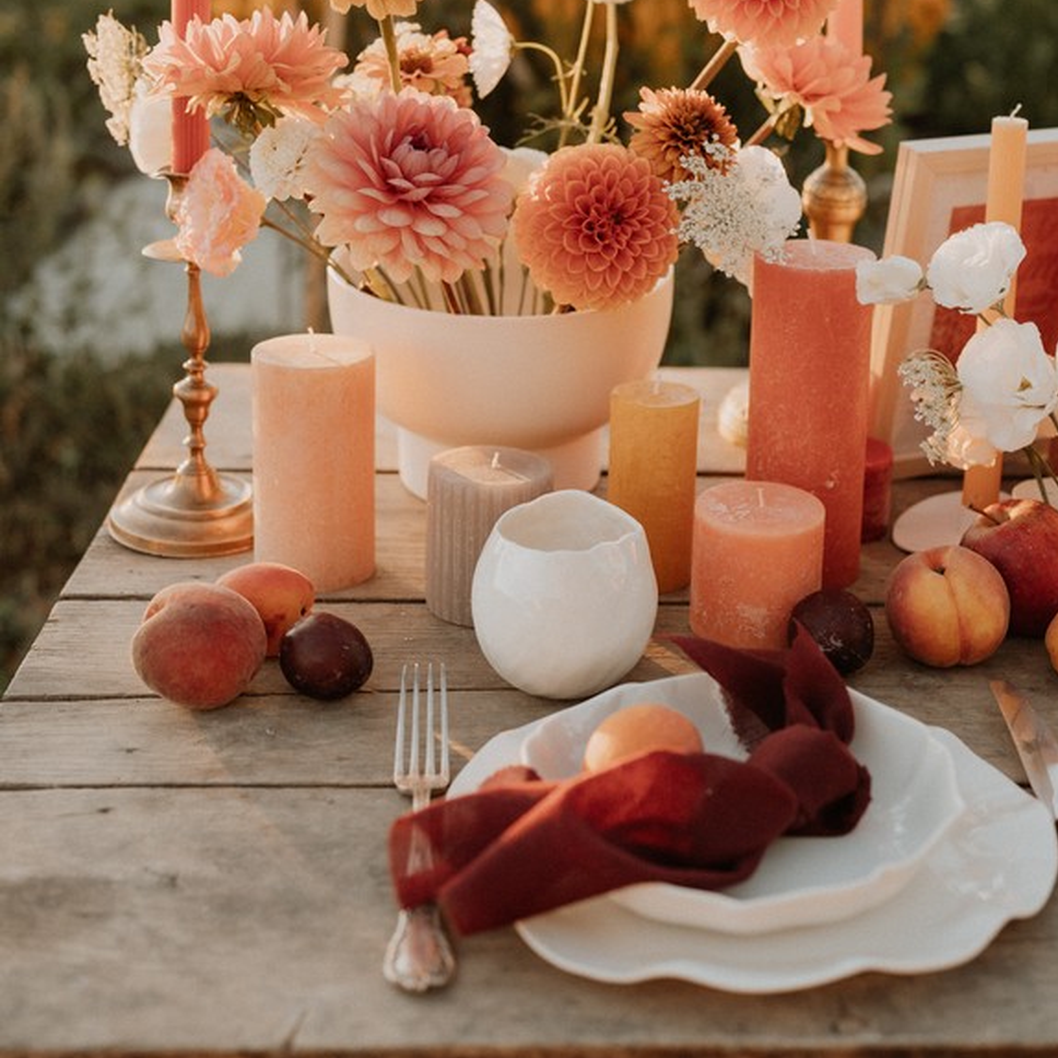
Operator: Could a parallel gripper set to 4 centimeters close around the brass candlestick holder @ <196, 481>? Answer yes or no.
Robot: no
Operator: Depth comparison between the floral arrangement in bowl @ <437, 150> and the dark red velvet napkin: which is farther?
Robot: the floral arrangement in bowl
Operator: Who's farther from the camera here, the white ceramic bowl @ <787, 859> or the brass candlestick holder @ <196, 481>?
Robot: the brass candlestick holder
